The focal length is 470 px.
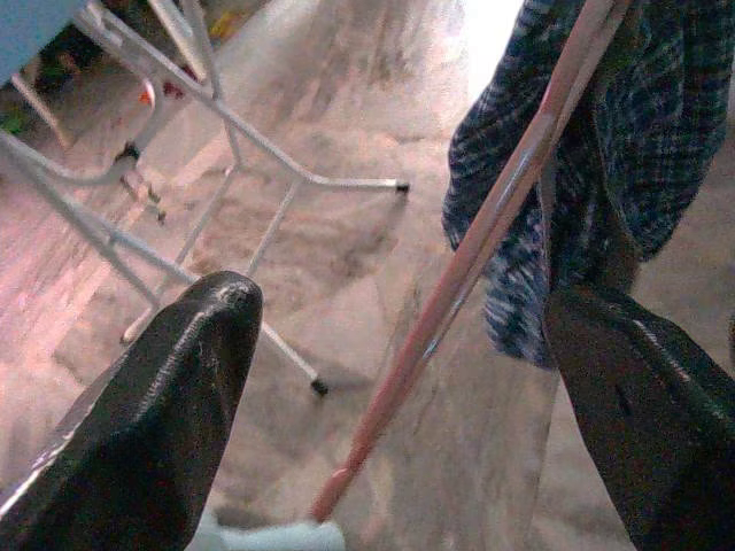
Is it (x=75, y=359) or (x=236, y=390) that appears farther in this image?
(x=75, y=359)

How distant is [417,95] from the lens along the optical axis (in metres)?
1.241

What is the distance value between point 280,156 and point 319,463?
24.19 inches

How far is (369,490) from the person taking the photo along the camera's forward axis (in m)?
0.755

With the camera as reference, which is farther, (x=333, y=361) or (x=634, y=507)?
(x=333, y=361)

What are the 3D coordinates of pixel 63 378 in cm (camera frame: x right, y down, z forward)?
(-76.6, 25.5, 114.3)

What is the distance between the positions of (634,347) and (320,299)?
3.072 feet

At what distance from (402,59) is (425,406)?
1.024 metres

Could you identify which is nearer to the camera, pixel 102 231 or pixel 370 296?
pixel 102 231

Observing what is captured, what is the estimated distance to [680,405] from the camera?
0.061 metres

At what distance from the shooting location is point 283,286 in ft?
3.436

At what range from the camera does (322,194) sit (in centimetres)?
116.2

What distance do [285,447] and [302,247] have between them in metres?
0.450

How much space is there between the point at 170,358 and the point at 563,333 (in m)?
0.071

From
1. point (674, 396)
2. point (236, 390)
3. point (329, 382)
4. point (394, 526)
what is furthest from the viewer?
point (329, 382)

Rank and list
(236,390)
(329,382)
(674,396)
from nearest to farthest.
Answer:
(674,396) < (236,390) < (329,382)

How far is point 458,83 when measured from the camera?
3.971ft

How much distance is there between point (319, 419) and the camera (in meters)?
0.852

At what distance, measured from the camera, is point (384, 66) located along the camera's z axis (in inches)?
53.77

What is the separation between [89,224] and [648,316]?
818 millimetres

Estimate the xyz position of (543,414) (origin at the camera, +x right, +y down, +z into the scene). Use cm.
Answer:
(26.9, 22.0, 73.0)

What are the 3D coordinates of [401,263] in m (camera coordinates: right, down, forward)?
(0.059, -0.025, 0.970)

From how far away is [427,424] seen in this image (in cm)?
78.0
